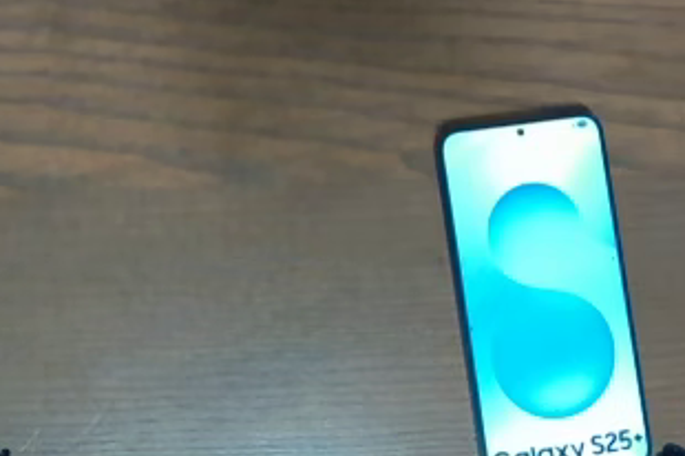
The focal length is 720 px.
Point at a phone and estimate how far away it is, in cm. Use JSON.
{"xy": [527, 178], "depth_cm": 31.2}
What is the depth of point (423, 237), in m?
0.315
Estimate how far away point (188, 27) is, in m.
0.309
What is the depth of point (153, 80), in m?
0.306
